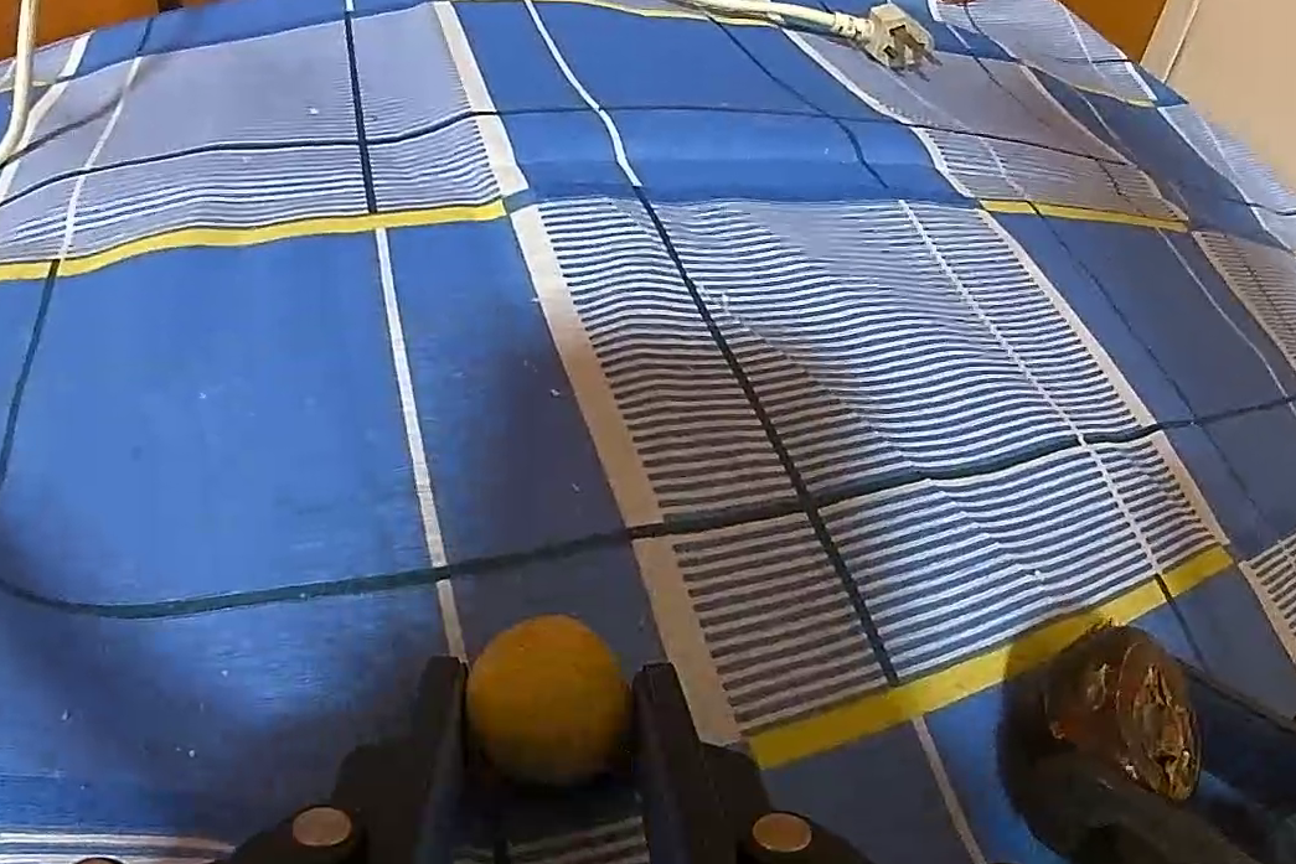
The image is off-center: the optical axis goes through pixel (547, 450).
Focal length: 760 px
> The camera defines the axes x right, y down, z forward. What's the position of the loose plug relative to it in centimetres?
(17.3, -21.9, 30.0)
